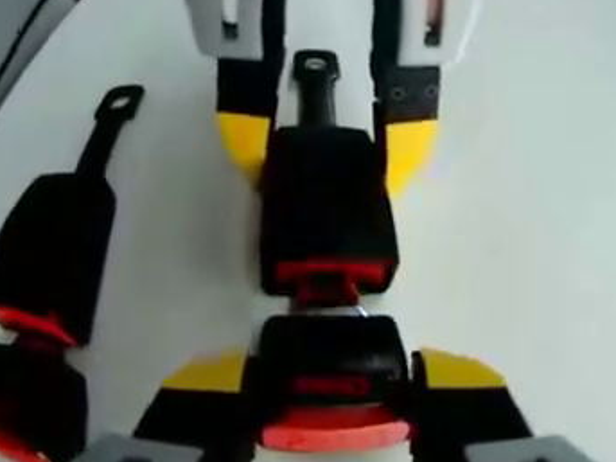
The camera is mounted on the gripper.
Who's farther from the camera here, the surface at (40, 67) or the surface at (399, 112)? surface at (40, 67)
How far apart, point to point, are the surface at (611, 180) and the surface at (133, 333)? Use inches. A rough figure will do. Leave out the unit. 11
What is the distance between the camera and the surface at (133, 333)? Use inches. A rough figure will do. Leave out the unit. 6
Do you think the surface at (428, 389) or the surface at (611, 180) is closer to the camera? surface at (428, 389)
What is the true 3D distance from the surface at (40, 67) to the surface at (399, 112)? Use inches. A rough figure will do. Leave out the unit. 11
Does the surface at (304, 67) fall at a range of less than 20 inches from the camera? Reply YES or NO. YES
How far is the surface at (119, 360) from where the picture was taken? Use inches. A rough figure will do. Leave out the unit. 5
